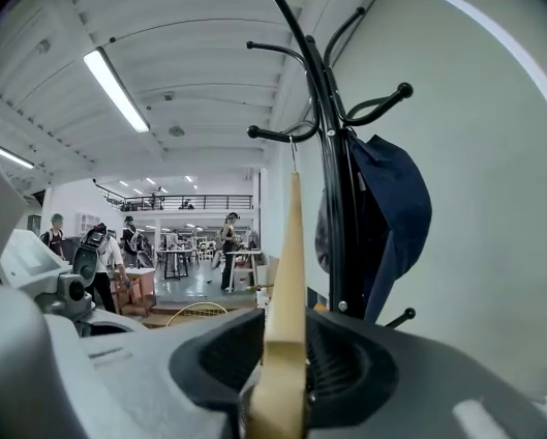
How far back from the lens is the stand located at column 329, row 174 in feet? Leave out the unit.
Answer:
0.7
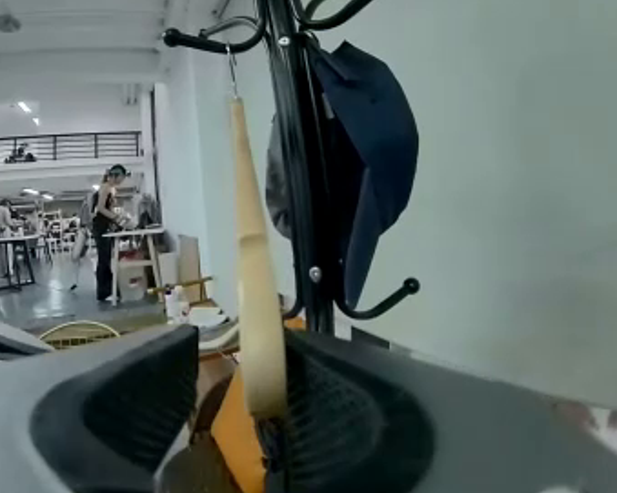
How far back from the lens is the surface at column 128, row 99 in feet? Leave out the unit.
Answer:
9.4
